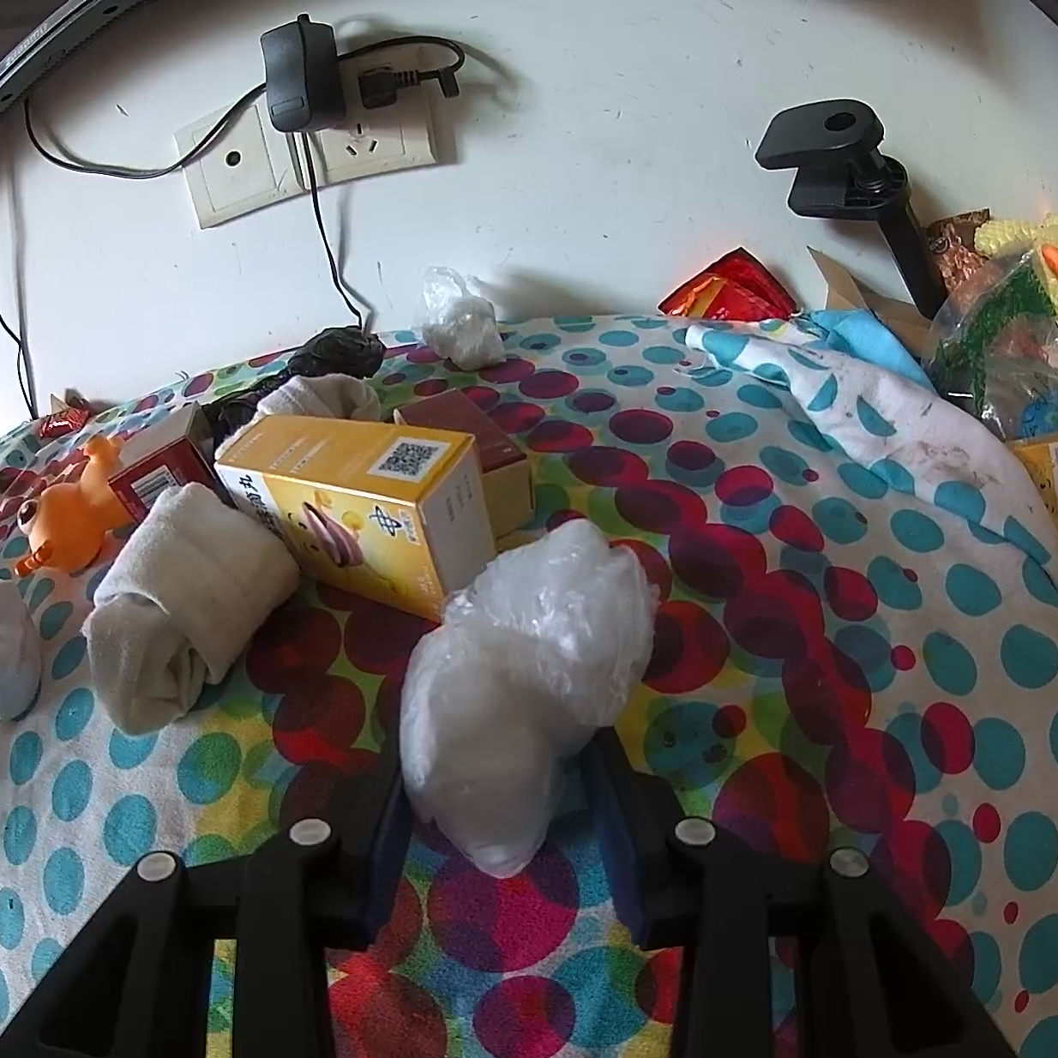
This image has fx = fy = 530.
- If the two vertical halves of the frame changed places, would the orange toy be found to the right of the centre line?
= yes
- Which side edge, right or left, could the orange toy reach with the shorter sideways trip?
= left
